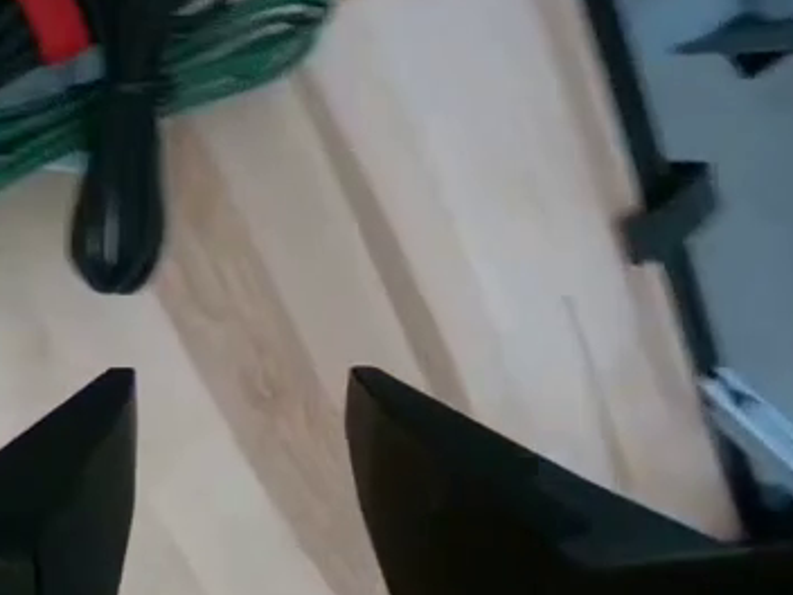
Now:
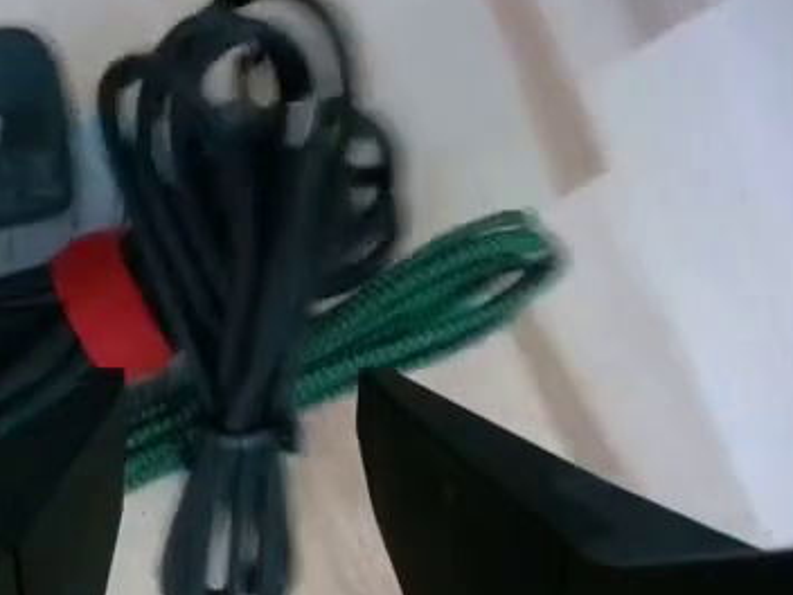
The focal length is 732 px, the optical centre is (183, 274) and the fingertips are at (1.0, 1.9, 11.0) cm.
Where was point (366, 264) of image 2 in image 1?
[208, 4]
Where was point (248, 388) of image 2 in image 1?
[140, 50]
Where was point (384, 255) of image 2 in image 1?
[219, 3]
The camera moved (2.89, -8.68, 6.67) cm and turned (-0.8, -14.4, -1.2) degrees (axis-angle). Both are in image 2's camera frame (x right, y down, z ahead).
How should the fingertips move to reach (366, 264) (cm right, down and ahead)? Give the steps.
In image 1: (208, 4)
Lens distortion: small
Without the rotation = (208, 4) rotated by (0.8, 14.4, 1.2) degrees = (405, -17)
Parallax in y = -17 - 264 = -281 px
Pixels from centre = -17 - 274 = -291 px
Depth = (focal length * move down - pixels from centre * move ahead) / parallax = (732 * (-8.68) - (-291) * 6.67) / (-281) = (-6353.76 - (-1940.97)) / (-281) = -4412.79 / (-281) = 15.7 cm
Right of the camera = (x - centre x) * depth / focal length = (366 - 183) * 15.7 / 732 = 3.9 cm
Down from the camera = (y - centre y) * depth / focal length = (264 - 274) * 15.7 / 732 = -0.2 cm
From the fingertips = (right, down, depth) - fingertips = (3.9, -0.2, 15.7) - (1.0, 1.9, 11.0) = (2.9, -2.1, 4.7) cm
Between the fingers? no
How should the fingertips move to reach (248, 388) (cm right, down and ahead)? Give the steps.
In image 1: (140, 50)
Lens distortion: small
Without the rotation = (140, 50) rotated by (0.8, 14.4, 1.2) degrees = (331, 36)
Parallax in y = 36 - 388 = -352 px
Pixels from centre = 36 - 274 = -238 px
Depth = (focal length * move down - pixels from centre * move ahead) / parallax = (732 * (-8.68) - (-238) * 6.67) / (-352) = (-6353.76 - (-1587.46)) / (-352) = -4766.3 / (-352) = 13.5 cm
Right of the camera = (x - centre x) * depth / focal length = (248 - 183) * 13.5 / 732 = 1.2 cm
Down from the camera = (y - centre y) * depth / focal length = (388 - 274) * 13.5 / 732 = 2.1 cm
From the fingertips = (right, down, depth) - fingertips = (1.2, 2.1, 13.5) - (1.0, 1.9, 11.0) = (0.2, 0.2, 2.5) cm
Between the fingers? no
